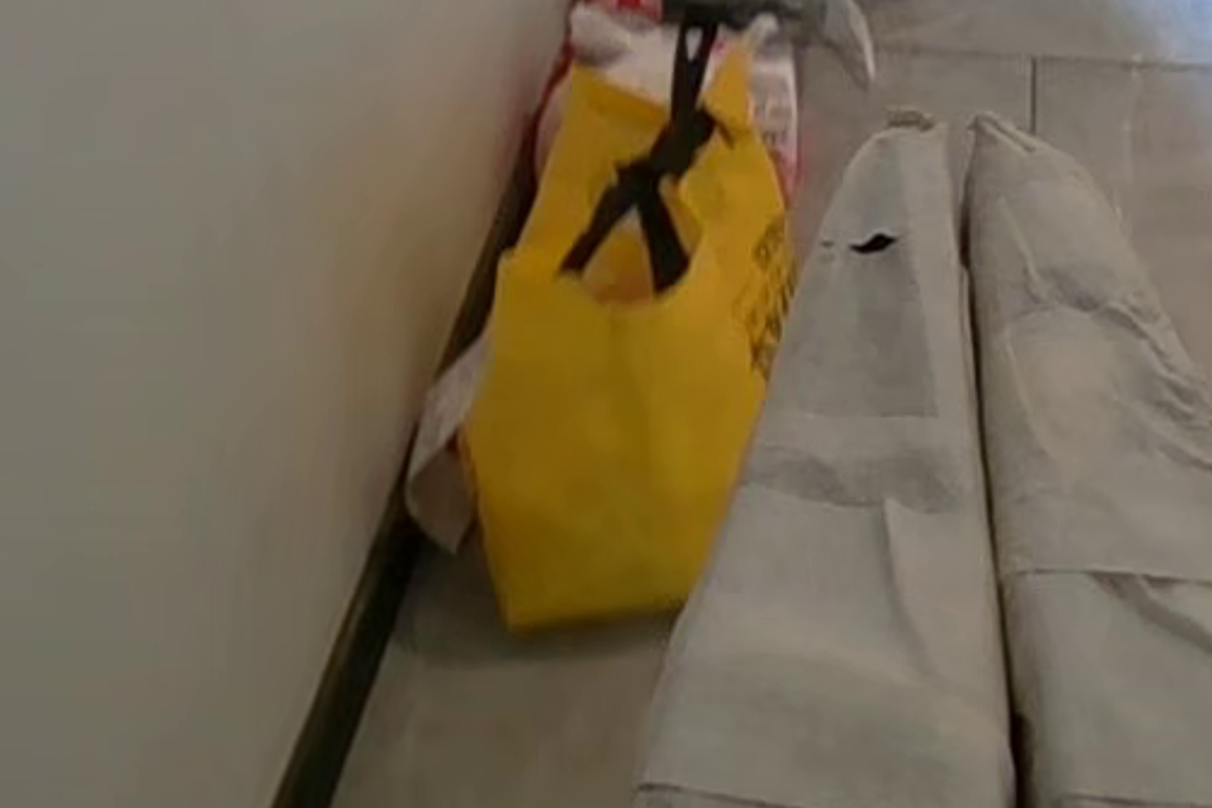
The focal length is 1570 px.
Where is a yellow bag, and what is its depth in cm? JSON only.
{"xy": [660, 230], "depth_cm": 83.5}
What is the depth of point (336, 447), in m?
0.84
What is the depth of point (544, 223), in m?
0.91
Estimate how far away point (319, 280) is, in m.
0.80
